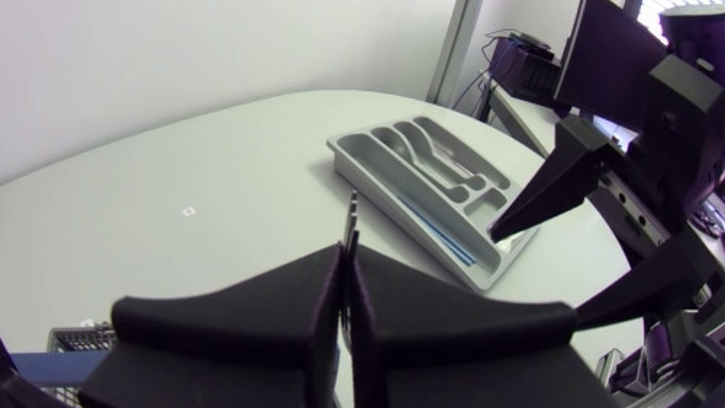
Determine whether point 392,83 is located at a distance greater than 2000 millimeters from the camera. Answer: No.
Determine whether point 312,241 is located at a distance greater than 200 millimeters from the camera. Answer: Yes.
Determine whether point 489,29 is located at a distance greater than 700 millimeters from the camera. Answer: Yes.
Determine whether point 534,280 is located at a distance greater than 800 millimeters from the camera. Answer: No.
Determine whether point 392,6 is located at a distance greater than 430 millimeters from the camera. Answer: Yes.
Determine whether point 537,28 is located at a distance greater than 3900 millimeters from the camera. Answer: No.
